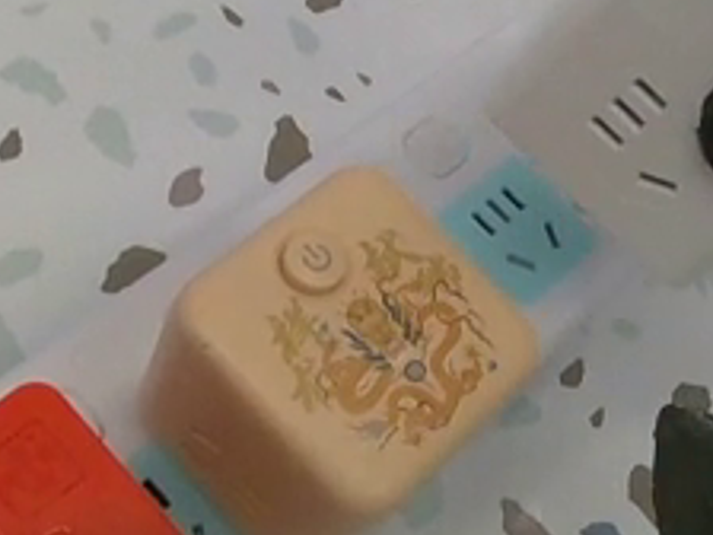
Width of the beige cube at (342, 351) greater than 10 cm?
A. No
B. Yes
A
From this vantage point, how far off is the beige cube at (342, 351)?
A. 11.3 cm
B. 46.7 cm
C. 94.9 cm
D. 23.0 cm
D
